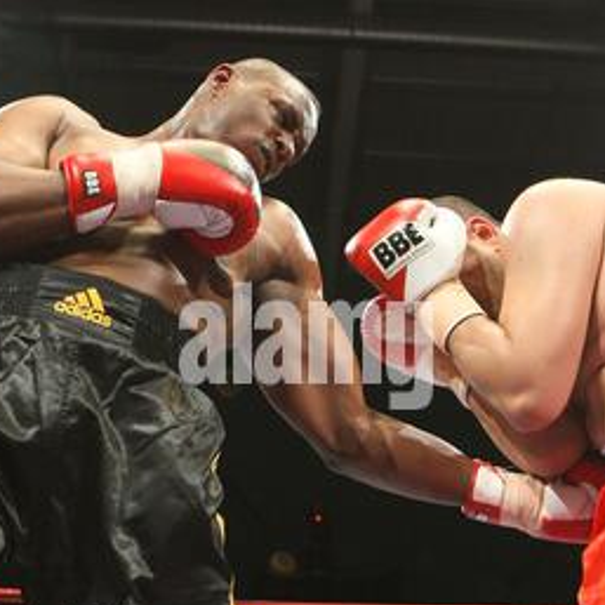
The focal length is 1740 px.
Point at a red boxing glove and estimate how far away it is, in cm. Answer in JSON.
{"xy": [170, 191], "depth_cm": 287.3}
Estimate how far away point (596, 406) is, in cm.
279.5
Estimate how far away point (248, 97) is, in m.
3.321
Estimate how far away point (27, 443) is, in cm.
271.7
